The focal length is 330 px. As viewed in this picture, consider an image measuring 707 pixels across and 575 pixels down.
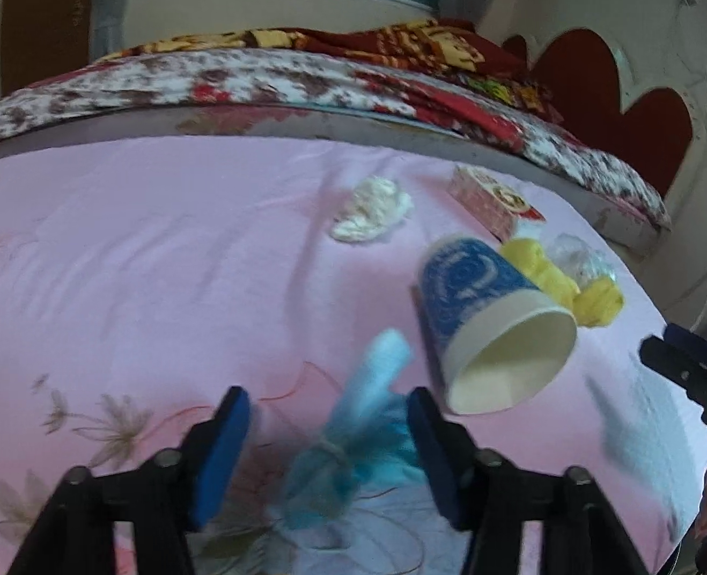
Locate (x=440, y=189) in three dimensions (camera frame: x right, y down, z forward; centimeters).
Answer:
(10.1, -11.4, 36.0)

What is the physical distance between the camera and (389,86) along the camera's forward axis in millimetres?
427

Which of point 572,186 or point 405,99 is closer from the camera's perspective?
point 405,99

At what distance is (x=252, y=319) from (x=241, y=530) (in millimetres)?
107

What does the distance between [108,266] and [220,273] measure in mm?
80

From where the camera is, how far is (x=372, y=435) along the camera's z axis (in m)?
0.125

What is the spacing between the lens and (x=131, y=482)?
0.057 meters

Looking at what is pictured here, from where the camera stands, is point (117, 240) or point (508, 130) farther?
point (508, 130)

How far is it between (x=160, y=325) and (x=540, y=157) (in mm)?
640

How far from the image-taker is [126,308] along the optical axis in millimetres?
152

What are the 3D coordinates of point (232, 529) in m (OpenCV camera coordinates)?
(-0.044, 0.090, 0.092)

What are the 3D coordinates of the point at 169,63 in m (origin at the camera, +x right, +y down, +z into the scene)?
(-0.257, -0.336, 0.341)

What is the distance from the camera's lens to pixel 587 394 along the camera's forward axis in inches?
7.11

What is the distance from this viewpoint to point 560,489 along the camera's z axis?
0.199 ft

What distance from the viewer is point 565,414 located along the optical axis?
6.51 inches

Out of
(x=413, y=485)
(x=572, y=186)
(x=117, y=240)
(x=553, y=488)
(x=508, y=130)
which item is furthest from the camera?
(x=572, y=186)

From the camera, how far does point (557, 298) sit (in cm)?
17.6

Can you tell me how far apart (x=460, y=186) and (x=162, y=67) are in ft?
1.451

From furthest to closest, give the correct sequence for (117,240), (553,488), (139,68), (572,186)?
1. (572,186)
2. (139,68)
3. (117,240)
4. (553,488)

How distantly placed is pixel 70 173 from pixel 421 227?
37.9cm

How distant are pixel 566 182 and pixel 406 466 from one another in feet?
2.216

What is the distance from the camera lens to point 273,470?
11.4 centimetres

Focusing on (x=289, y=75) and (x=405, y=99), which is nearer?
(x=289, y=75)
